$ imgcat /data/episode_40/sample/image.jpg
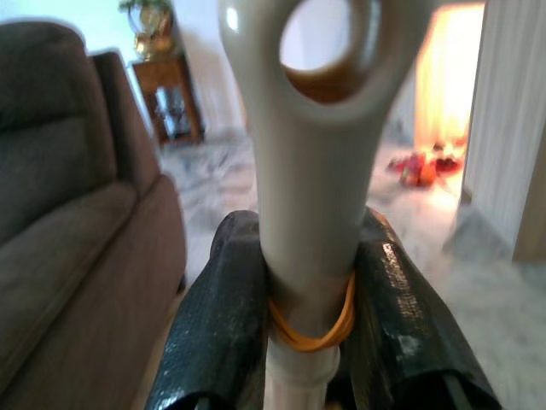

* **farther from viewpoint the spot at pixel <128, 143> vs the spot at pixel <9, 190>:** The spot at pixel <128, 143>
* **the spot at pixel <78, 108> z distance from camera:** 0.837m
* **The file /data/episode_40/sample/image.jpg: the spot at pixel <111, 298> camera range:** 0.784m
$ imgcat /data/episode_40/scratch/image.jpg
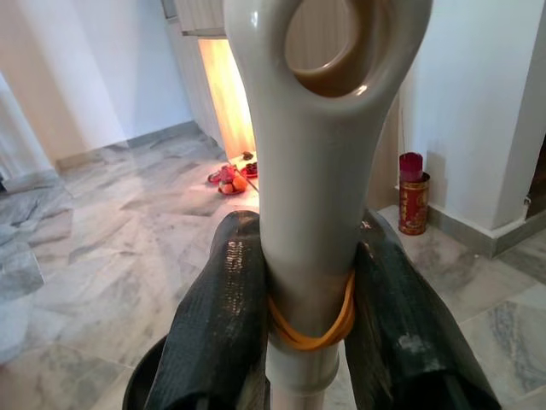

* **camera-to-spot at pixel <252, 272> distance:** 0.064m
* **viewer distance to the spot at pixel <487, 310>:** 0.987m
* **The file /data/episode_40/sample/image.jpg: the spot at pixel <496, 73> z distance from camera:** 1.183m
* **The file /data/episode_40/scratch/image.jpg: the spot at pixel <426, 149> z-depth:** 1.229m
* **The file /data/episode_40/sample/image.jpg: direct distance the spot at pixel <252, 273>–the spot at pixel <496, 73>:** 1.427m
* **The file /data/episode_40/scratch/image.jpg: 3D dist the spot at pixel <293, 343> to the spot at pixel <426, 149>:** 1.291m
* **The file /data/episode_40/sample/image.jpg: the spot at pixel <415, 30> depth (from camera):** 0.079m
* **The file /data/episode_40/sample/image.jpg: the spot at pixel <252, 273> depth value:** 0.065m
